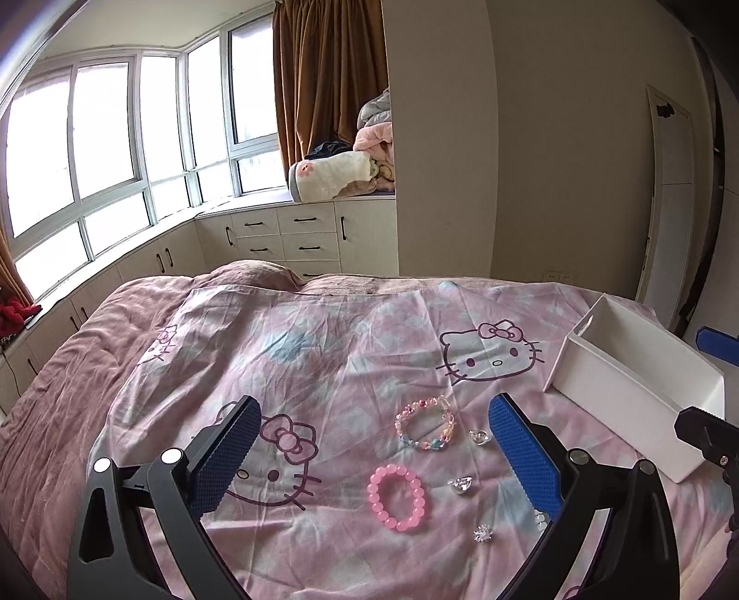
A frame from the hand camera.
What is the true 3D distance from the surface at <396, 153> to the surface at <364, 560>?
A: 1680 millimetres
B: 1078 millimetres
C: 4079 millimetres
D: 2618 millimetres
B
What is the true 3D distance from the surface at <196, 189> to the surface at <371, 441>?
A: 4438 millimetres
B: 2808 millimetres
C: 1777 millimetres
B
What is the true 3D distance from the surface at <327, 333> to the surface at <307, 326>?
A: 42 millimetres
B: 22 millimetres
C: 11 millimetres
A
